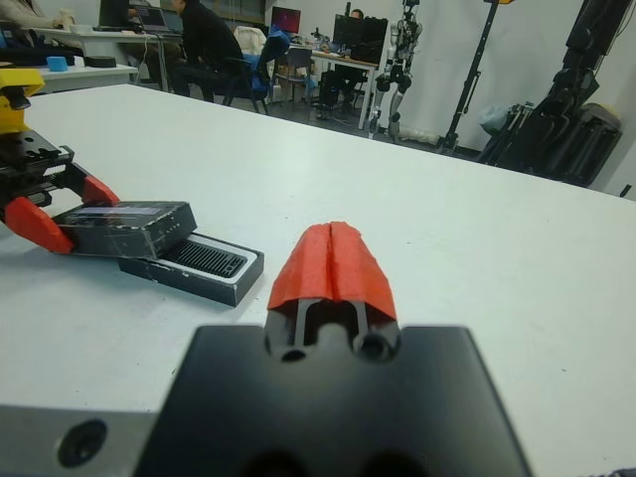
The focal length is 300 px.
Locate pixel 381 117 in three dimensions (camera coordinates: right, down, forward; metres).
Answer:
(0.583, -1.528, 3.240)

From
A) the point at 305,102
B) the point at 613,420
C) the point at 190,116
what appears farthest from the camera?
the point at 305,102

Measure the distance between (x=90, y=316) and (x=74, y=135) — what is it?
1.420ft

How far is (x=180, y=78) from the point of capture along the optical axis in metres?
2.30

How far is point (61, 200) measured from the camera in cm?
31.8

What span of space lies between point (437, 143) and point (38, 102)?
10.817 ft

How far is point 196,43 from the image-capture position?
2174 millimetres

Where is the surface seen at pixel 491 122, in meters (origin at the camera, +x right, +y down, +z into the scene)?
(1.470, -1.211, 2.654)

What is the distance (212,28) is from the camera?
2.12m

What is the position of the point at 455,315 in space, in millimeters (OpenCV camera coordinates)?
(110, 50, 255)

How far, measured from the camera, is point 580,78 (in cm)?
150.6

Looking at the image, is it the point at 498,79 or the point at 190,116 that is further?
the point at 498,79

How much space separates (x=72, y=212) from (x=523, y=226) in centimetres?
51.7

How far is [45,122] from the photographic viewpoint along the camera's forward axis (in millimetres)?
504

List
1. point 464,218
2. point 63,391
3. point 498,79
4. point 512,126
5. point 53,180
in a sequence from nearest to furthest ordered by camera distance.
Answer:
point 63,391 < point 53,180 < point 464,218 < point 512,126 < point 498,79

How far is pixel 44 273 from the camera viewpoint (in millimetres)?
231

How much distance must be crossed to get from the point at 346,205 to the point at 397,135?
3.02m

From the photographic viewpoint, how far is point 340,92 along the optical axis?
3628mm

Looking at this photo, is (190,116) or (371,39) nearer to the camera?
(190,116)

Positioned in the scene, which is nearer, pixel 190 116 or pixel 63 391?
pixel 63 391

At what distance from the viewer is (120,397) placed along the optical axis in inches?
6.49

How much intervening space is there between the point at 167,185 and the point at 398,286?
31.2 centimetres

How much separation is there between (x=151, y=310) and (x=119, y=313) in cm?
2.0
